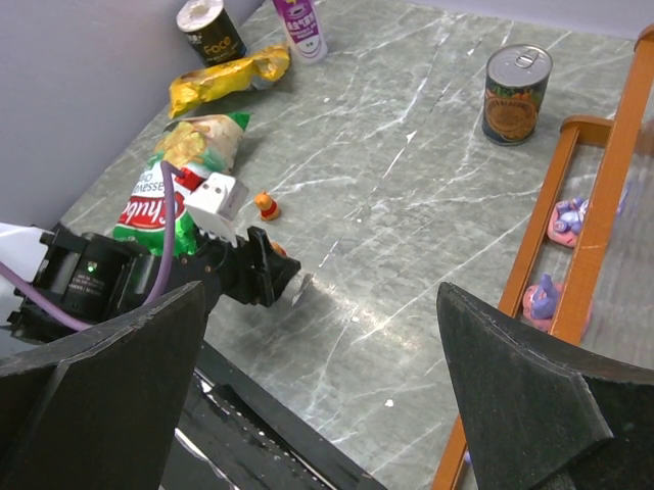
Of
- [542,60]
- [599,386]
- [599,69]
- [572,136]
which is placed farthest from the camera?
[599,69]

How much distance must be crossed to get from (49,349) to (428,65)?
706 mm

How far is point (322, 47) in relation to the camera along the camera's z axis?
736 millimetres

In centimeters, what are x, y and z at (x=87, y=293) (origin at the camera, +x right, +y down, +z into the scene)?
(-21.5, 4.4, 34.5)

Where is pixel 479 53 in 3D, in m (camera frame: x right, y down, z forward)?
(0.239, -0.314, 0.658)

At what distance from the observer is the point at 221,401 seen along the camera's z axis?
0.50m

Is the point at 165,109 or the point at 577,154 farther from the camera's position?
the point at 165,109

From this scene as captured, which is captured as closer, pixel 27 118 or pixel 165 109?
pixel 27 118

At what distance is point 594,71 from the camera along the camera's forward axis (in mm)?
584

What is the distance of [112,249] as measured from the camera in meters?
0.37

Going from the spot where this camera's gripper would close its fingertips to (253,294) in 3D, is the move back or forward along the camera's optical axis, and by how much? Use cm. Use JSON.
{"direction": "forward", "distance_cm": 31.9}

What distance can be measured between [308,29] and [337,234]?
15.10 inches

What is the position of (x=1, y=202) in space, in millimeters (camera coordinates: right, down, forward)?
(-570, -70, 679)

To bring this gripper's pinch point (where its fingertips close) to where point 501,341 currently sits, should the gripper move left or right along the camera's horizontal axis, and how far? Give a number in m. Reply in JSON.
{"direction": "right", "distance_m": 0.043}

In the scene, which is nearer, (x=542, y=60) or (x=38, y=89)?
(x=542, y=60)

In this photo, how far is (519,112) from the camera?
50.8 cm

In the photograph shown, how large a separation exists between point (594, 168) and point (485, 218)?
0.505ft

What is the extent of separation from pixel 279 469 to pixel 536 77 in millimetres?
545

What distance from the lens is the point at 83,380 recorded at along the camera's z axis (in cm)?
7.8

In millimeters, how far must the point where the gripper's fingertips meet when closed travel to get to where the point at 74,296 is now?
289

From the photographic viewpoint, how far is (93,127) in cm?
74.8

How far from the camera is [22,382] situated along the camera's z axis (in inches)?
2.49

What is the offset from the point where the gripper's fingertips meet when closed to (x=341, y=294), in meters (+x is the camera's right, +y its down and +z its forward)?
(0.014, 0.049, 0.376)

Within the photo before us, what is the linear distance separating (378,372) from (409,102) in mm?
424

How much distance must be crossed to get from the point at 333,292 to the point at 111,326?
1.433 ft

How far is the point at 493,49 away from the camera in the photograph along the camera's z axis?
0.65 meters

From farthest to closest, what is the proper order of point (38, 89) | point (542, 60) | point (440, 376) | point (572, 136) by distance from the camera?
point (38, 89) → point (572, 136) → point (542, 60) → point (440, 376)
